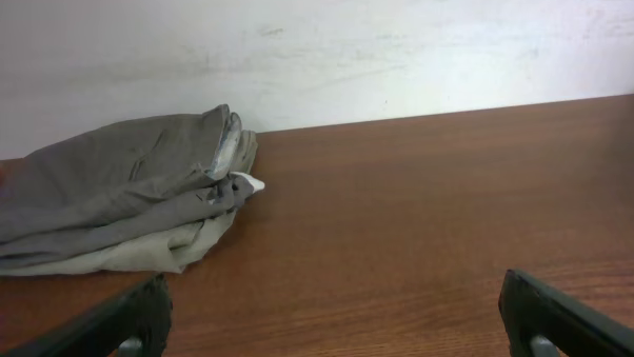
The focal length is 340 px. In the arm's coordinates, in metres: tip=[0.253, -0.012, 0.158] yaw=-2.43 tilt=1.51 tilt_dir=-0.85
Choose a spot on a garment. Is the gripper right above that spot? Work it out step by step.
Garment: pixel (124, 193)
Going straight down, the gripper lands: below the picture
Gap right in the picture ≈ -0.224 m
Gap up in the picture ≈ 0.220 m
Picture right, in the arm's axes = (cos(yaw), sin(yaw)) = (cos(-2.43), sin(-2.43)) = (-0.757, -0.653)
Picture up, in the arm's axes = (-sin(yaw), cos(yaw)) = (0.653, -0.757)
Move = gap right × picture right + gap up × picture up = -0.224 × (-0.757, -0.653) + 0.220 × (0.653, -0.757) = (0.313, -0.020) m
New position = tip + move = (0.253, -0.012) + (0.313, -0.020) = (0.566, -0.032) m
Length of the move = √(0.313² + (-0.020)²) = 0.314 m
Lined up (within 0.02 m)? 0.314 ≥ 0.02, so no
